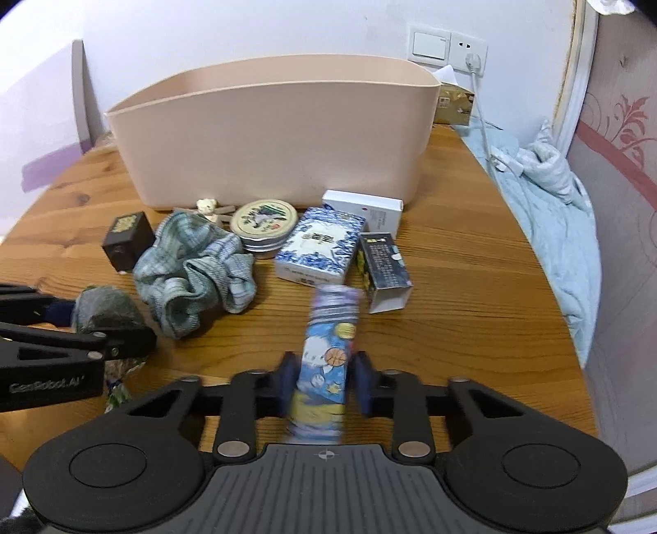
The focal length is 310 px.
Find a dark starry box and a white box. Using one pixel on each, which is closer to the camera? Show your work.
Dark starry box: at (384, 267), depth: about 18.7 cm
White box: at (364, 207), depth: about 22.1 cm
Comparison: 18.7 < 22.1
Closer to the camera: dark starry box
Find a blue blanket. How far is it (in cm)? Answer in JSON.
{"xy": [546, 214], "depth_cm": 39.4}
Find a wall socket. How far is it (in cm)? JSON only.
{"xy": [468, 54], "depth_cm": 44.7}
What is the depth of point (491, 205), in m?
0.28
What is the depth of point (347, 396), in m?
0.15
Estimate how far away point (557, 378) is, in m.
0.15
